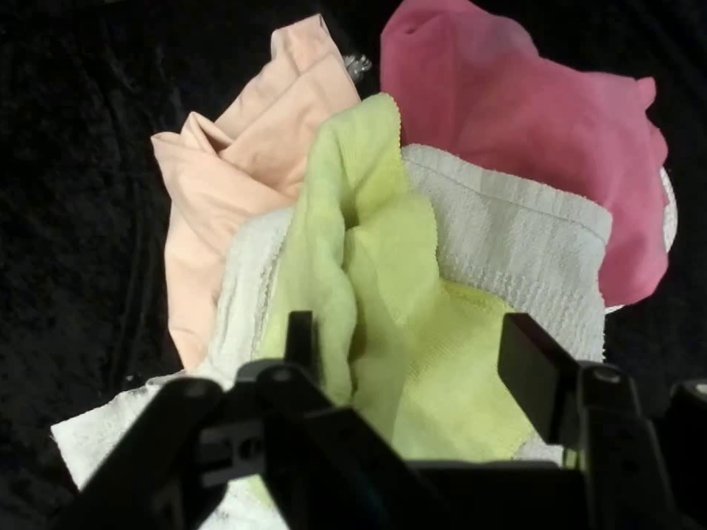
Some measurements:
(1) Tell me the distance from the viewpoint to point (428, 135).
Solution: 34.2 centimeters
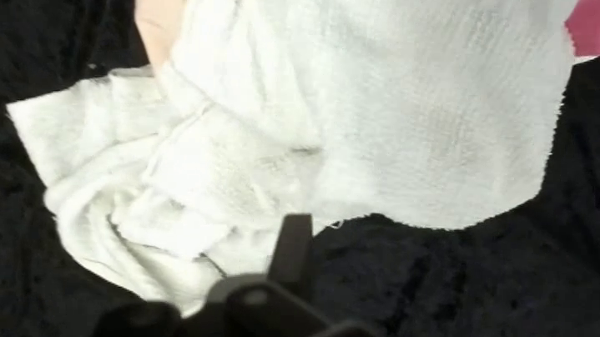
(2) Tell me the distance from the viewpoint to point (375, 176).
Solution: 32.8 centimeters
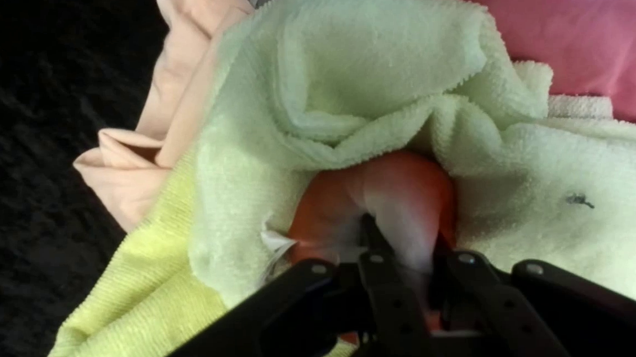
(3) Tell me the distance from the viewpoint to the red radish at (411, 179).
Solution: 14.6 centimeters
